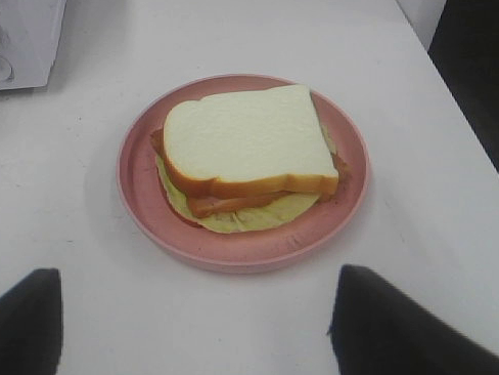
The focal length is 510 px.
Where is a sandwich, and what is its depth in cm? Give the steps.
Location: (245, 159)
Opposite edges: (161, 180), (330, 140)
Size in the image = √((330 - 161)² + (180 - 140)²) = 174 px
Real size ≈ 13.9 cm
Distance = focal length × real size / size in the image = 510 × 13.9 / 174 = 40.7 cm
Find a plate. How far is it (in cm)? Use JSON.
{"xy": [264, 251], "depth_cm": 39.1}
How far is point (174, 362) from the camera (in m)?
0.352
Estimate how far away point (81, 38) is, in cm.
60.1
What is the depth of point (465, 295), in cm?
37.1
